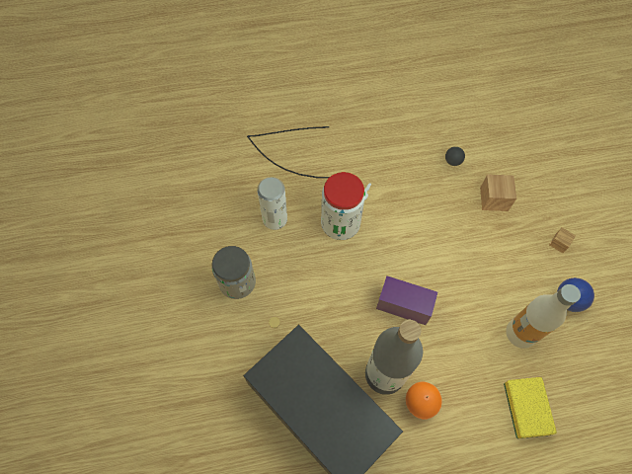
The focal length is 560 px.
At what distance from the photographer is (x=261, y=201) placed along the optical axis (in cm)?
108.6

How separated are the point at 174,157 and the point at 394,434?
0.75m

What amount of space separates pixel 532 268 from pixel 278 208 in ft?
1.74

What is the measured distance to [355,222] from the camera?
111.2cm

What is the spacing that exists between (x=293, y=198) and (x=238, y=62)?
40.6 centimetres

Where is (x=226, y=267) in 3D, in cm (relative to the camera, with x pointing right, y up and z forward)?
(-16.4, -5.5, 103.3)

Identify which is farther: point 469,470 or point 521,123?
point 521,123

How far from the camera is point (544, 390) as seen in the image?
3.339 ft

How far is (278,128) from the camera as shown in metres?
1.29

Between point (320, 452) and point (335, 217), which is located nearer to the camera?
point (320, 452)

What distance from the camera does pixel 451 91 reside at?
1.34 metres

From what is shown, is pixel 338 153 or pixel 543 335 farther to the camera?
pixel 338 153

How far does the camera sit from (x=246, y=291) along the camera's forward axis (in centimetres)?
109.5

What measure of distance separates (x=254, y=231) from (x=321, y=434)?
0.44m

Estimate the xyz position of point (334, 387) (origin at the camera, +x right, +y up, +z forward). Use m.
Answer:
(0.031, -0.258, 0.964)

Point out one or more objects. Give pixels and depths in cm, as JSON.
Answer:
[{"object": "ball", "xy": [454, 156], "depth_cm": 121.8}, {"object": "jar", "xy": [233, 272], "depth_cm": 102.9}]

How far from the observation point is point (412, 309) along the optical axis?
105.0 centimetres

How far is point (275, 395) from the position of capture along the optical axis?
0.96 meters
